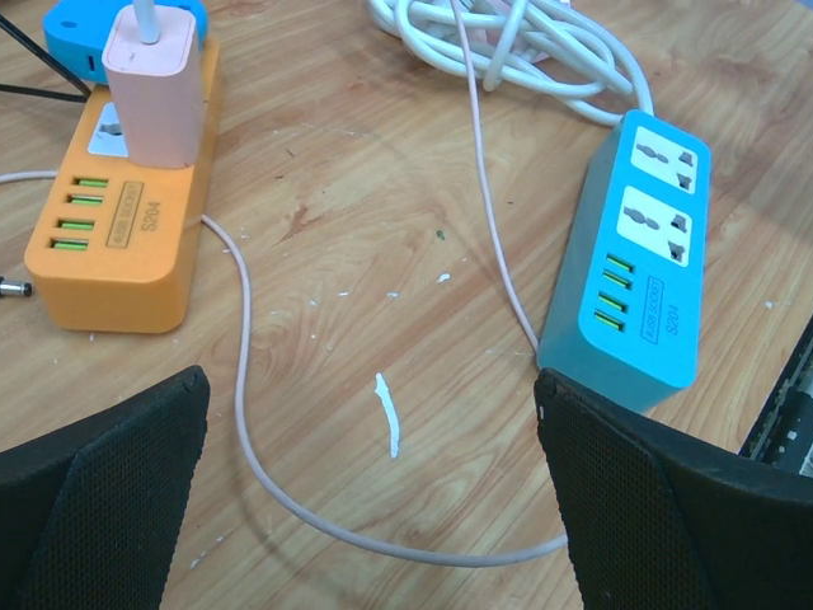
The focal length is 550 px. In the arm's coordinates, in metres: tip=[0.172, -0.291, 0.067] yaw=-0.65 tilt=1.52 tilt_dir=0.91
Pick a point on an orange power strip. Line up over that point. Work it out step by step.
Orange power strip: pixel (114, 240)
Where the gripper would land: (349, 459)
Error right in the picture ≈ -0.089 m
Error up in the picture ≈ 0.057 m
Picture right, in the arm's axes = (cos(yaw), sin(yaw)) = (cos(-0.65), sin(-0.65)) = (0.796, -0.605)
Picture up, in the arm's axes = (-sin(yaw), cos(yaw)) = (0.605, 0.796)
Move = error right · picture right + error up · picture up = -0.089 · (0.796, -0.605) + 0.057 · (0.605, 0.796) = (-0.036, 0.099) m
Goal = tip + move = (0.172, -0.291) + (-0.036, 0.099) = (0.136, -0.192) m
Length of the move = √((-0.036)² + 0.099²) = 0.105 m
Lined up before the move (within 0.02 m)? 0.105 ≥ 0.02, so no
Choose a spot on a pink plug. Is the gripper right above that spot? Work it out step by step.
Pink plug: pixel (151, 70)
Where the gripper would land: (349, 459)
Error right in the picture ≈ -0.079 m
Error up in the picture ≈ 0.097 m
Picture right, in the arm's axes = (cos(yaw), sin(yaw)) = (cos(-0.65), sin(-0.65)) = (0.796, -0.605)
Picture up, in the arm's axes = (-sin(yaw), cos(yaw)) = (0.605, 0.796)
Move = error right · picture right + error up · picture up = -0.079 · (0.796, -0.605) + 0.097 · (0.605, 0.796) = (-0.004, 0.125) m
Goal = tip + move = (0.172, -0.291) + (-0.004, 0.125) = (0.168, -0.166) m
Length of the move = √((-0.004)² + 0.125²) = 0.125 m
Lined up (within 0.02 m)? 0.125 ≥ 0.02, so no
